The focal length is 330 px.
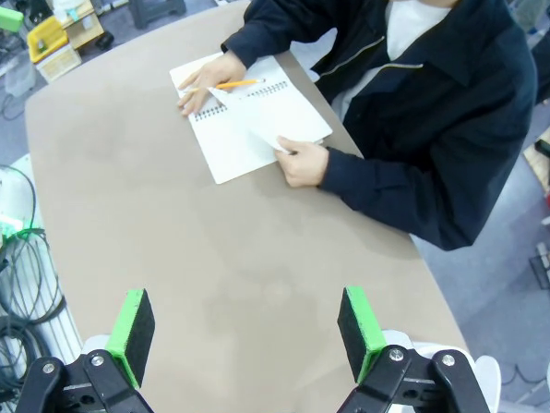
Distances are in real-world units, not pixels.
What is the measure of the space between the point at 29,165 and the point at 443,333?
997 mm

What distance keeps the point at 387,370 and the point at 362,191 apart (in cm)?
45.5

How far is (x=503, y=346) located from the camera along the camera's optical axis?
1.325m

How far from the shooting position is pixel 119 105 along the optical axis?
60.6 cm

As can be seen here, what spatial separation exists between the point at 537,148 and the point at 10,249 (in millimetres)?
2607

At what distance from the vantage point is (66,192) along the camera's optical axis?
1.798ft

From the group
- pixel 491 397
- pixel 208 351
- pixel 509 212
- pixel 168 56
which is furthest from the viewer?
pixel 509 212

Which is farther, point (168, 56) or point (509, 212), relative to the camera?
point (509, 212)

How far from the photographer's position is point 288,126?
60.5 cm

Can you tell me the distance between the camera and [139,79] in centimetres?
62.7

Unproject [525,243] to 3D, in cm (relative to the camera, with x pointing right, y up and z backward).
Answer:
(139.7, -19.4, -149.5)

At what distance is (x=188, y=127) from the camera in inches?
23.49

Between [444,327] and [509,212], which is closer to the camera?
[444,327]

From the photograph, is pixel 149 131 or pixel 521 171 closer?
pixel 149 131

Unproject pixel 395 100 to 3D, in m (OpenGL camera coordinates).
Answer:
(0.196, 0.175, -0.508)

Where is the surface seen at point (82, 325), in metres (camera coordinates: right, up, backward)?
(-0.328, -0.200, -0.481)

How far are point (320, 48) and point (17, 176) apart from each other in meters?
1.617

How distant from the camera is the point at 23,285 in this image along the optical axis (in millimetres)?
619

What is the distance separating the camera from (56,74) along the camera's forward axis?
1.546 meters

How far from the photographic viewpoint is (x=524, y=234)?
151.0 cm

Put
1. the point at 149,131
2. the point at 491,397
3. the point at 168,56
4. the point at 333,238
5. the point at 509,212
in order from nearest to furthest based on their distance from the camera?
the point at 491,397 < the point at 333,238 < the point at 149,131 < the point at 168,56 < the point at 509,212

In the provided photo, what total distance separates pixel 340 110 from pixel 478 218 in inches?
13.82

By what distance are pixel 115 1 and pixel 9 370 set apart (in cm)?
221.6
